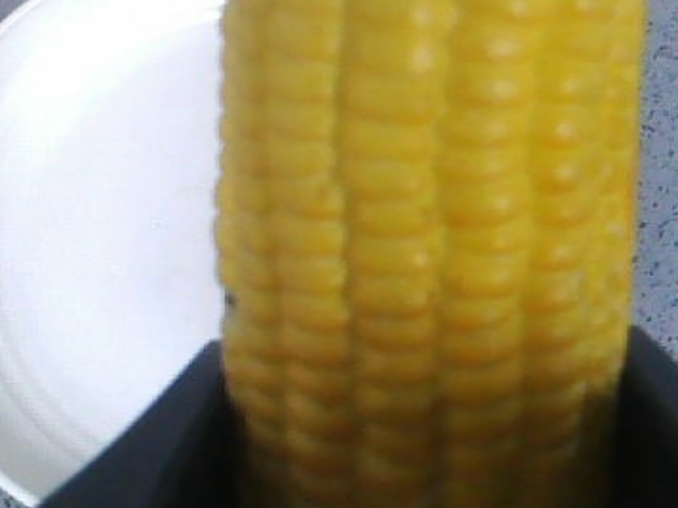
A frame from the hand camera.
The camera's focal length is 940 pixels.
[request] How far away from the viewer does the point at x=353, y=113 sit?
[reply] 88 mm or so.
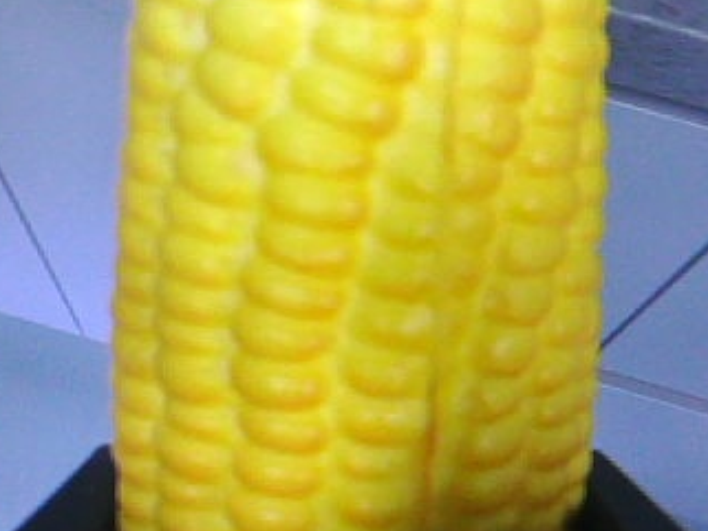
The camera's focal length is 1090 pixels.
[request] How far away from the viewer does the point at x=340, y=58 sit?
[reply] 81 mm or so.
